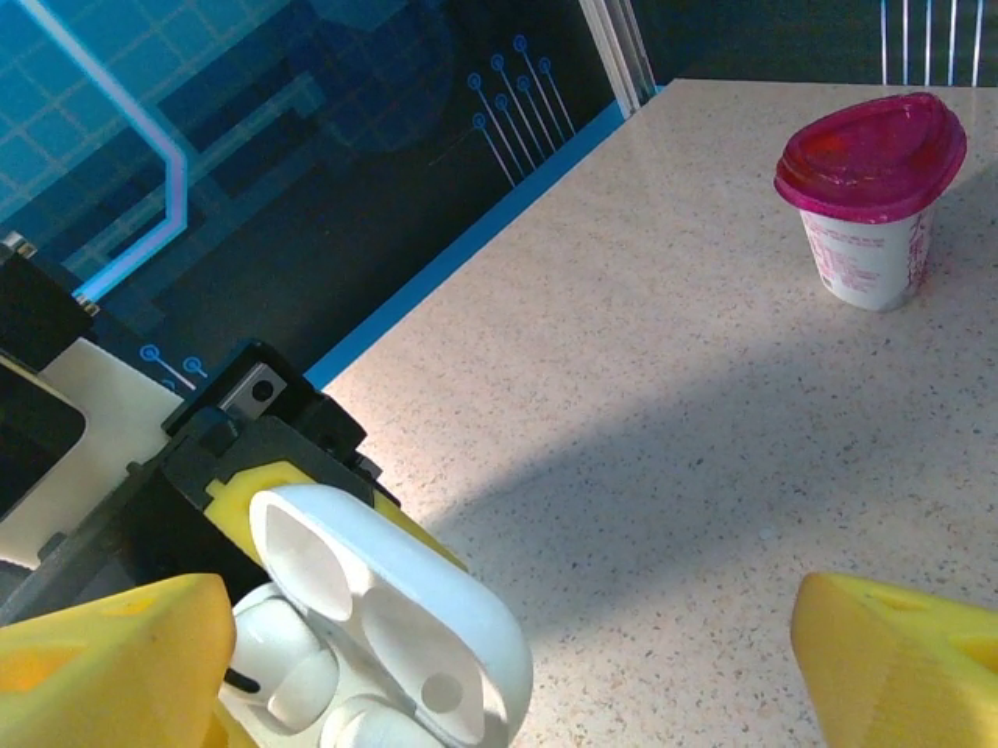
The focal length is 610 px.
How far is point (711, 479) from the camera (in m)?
0.39
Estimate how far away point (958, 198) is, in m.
0.43
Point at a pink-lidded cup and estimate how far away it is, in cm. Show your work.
Position in the image: (864, 172)
Endpoints: (828, 288), (893, 97)
Apparent size = sqrt((893 - 828)^2 + (288 - 97)^2) = 202 px
Physical size: about 12.1 cm
Depth = focal length * physical size / apparent size = 610 * 12.1 / 202 = 36.5 cm
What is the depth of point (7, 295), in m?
0.11
